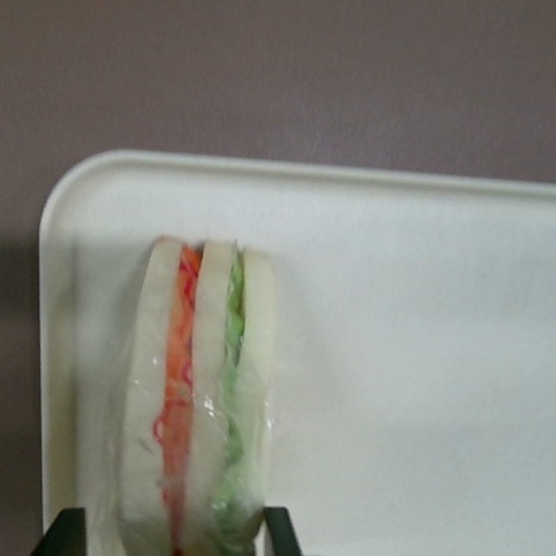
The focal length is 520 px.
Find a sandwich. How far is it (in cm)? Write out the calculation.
Location: (194, 422)
Endpoints: (121, 434), (267, 447)
Size in the image = √((267 - 121)² + (447 - 434)²) = 147 px
True size ≈ 4.2 cm
Distance = focal length × true size / size in the image = 520 × 4.2 / 147 = 14.9 cm
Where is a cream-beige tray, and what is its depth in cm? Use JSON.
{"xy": [457, 395], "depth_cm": 24.1}
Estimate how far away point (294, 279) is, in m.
0.222
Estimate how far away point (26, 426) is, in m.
0.219
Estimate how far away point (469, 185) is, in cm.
22.6
